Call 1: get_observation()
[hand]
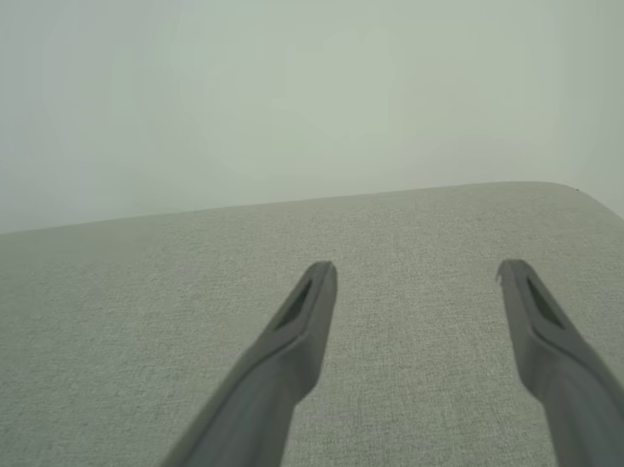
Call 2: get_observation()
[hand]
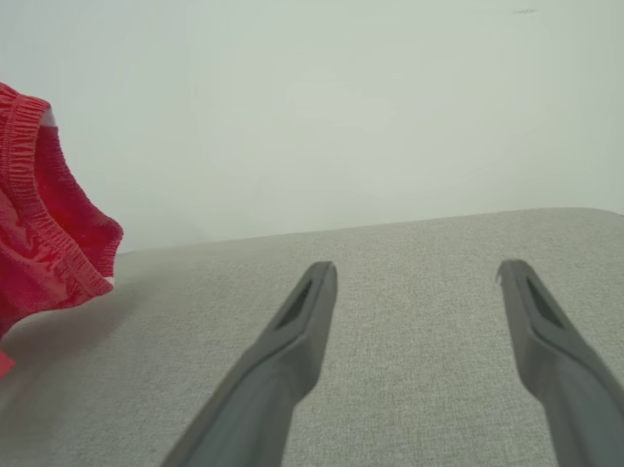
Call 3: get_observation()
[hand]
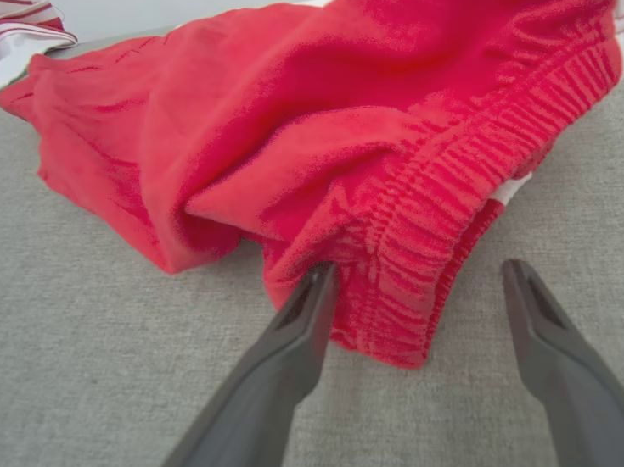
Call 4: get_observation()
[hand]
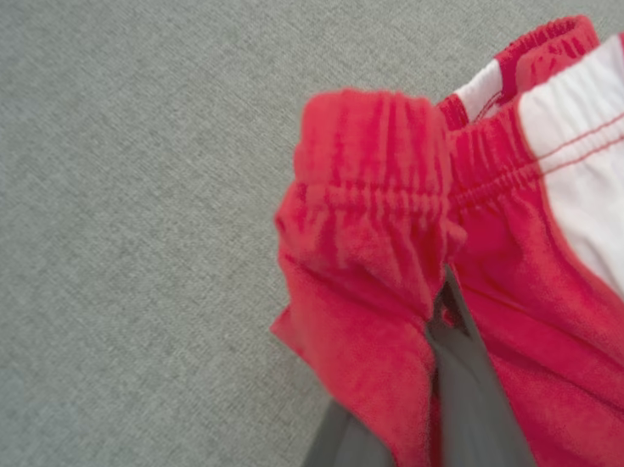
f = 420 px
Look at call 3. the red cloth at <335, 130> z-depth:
9.8 cm
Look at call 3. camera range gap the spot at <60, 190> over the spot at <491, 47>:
9.5 cm
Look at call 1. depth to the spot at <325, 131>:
64.6 cm
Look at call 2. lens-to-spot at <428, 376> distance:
26.8 cm
